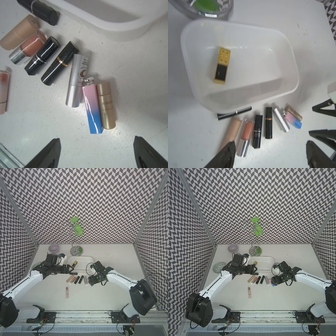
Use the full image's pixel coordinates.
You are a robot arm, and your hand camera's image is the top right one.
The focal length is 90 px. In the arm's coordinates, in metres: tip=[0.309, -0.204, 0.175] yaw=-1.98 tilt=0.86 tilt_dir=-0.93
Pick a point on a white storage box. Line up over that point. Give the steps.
White storage box: pixel (290, 55)
Going straight down, the gripper lands at: (234, 127)
Error right in the picture: about 0.132 m
Error up in the picture: about 0.183 m
Picture right, in the arm's axes = (cos(yaw), sin(yaw)) = (cos(-1.98), sin(-1.98)) = (-0.398, -0.917)
Picture up, in the arm's axes = (-sin(yaw), cos(yaw)) = (0.917, -0.398)
Move = error right * picture right + error up * picture up = 0.132 * (-0.398, -0.917) + 0.183 * (0.917, -0.398) = (0.115, -0.194) m
New position = tip + move = (0.309, -0.204) + (0.115, -0.194) = (0.424, -0.398) m
Length of the move = sqrt(0.115^2 + (-0.194)^2) = 0.226 m
Lined up before the move (within 0.02 m)? 0.226 >= 0.02, so no
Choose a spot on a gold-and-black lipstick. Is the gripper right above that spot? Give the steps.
Gold-and-black lipstick: pixel (222, 66)
Going straight down, the gripper lands at: (234, 127)
Error right in the picture: about -0.041 m
Error up in the picture: about 0.130 m
Picture right, in the arm's axes = (cos(yaw), sin(yaw)) = (cos(-1.98), sin(-1.98)) = (-0.398, -0.917)
Picture up, in the arm's axes = (-sin(yaw), cos(yaw)) = (0.917, -0.398)
Move = error right * picture right + error up * picture up = -0.041 * (-0.398, -0.917) + 0.130 * (0.917, -0.398) = (0.136, -0.014) m
New position = tip + move = (0.309, -0.204) + (0.136, -0.014) = (0.445, -0.218) m
Length of the move = sqrt(0.136^2 + (-0.014)^2) = 0.137 m
Lined up (within 0.02 m)? 0.137 >= 0.02, so no
